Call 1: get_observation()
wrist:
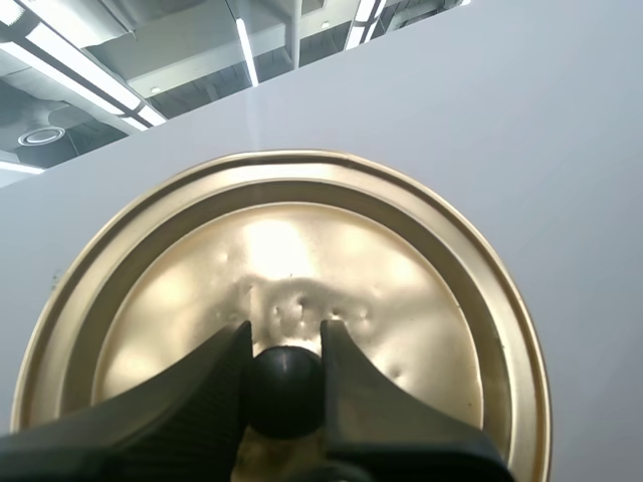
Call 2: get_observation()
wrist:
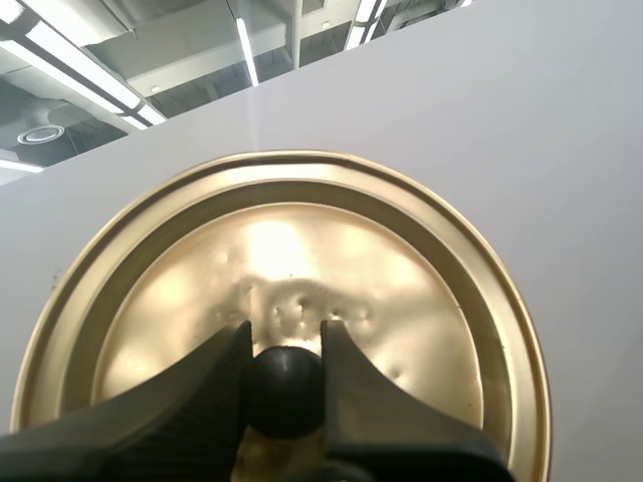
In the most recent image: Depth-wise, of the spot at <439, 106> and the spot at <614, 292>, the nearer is the spot at <614, 292>.
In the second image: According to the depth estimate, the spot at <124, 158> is 343 millimeters from the camera.
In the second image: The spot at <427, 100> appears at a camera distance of 375 millimeters.
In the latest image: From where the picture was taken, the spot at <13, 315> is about 291 millimeters away.
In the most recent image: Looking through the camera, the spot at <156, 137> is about 353 millimeters away.
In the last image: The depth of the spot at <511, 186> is 334 millimeters.
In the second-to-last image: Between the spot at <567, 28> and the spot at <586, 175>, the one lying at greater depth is the spot at <567, 28>.
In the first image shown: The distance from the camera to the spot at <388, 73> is 389 millimeters.
